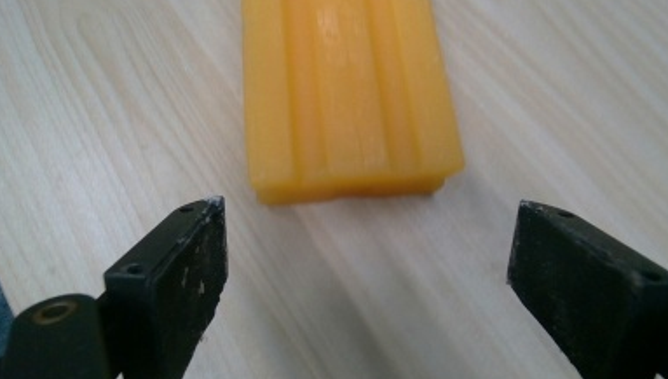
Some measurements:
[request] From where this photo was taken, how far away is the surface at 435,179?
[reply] 5.0 inches
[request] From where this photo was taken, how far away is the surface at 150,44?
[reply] 6.5 inches
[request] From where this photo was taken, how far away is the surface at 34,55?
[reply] 6.3 inches
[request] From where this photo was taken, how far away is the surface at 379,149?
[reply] 4.9 inches
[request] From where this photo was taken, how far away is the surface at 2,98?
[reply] 6.0 inches
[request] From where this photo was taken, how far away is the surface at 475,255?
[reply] 5.8 inches
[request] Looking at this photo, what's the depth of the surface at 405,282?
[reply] 5.6 inches
